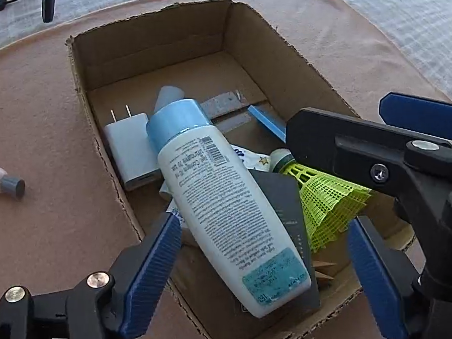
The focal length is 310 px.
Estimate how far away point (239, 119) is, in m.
0.276
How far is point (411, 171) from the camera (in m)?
0.067
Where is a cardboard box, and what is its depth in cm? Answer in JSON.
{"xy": [213, 48], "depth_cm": 31.1}
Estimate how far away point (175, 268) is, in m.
0.189
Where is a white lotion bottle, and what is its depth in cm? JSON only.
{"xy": [236, 225], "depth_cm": 15.7}
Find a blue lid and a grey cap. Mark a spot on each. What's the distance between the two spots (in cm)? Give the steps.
Blue lid: pixel (182, 116), depth ≈ 20.0 cm
Grey cap: pixel (12, 186), depth ≈ 17.0 cm
Difference across the image ≈ 14.2 cm
Depth difference = 20.0 - 17.0 = 3.0 cm
Total distance = sqrt(difference across the image^2 + depth difference^2) = sqrt(14.2^2 + 3.0^2) = 14.5 cm
